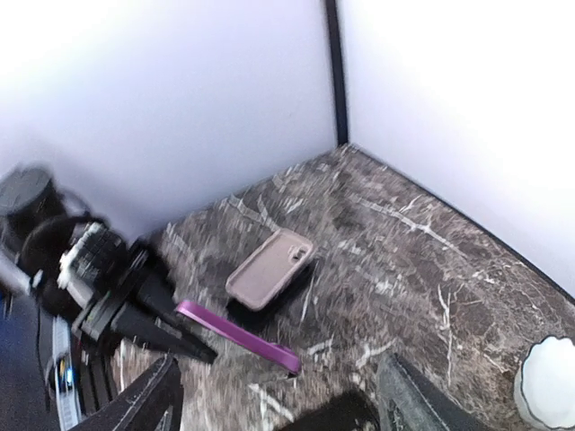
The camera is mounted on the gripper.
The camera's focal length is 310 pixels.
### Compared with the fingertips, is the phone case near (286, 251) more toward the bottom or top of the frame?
Top.

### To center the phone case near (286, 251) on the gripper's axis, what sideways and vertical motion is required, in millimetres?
10 mm right; 196 mm down.

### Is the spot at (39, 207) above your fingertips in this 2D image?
Yes.

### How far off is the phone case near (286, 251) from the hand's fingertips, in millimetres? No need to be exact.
About 436 mm.

